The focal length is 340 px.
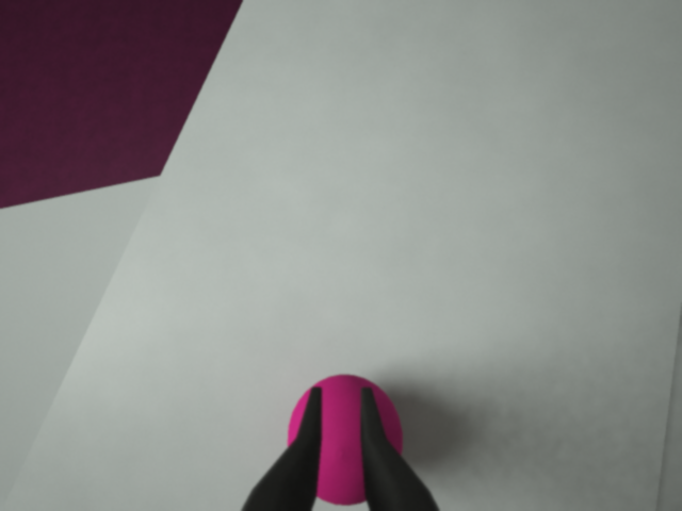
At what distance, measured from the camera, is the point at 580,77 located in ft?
0.760

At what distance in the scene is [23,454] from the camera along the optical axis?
211 mm

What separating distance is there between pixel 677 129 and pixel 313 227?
0.792ft

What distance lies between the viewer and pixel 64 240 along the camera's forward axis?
245 millimetres

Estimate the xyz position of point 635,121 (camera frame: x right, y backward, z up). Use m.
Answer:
(0.192, -0.220, 0.087)

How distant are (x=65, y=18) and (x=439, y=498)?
2358mm

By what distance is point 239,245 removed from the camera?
22.8 centimetres

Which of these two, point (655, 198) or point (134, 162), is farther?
point (134, 162)

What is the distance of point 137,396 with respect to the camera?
0.693 ft

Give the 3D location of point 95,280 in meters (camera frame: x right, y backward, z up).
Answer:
(-0.171, -0.234, -0.017)

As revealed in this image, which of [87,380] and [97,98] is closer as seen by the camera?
[87,380]

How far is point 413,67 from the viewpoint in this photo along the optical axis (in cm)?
24.7

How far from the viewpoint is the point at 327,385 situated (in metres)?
0.162

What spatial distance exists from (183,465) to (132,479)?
3.2 cm

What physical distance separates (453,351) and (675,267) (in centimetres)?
13.8

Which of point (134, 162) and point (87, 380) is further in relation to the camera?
point (134, 162)

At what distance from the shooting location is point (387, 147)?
0.234m

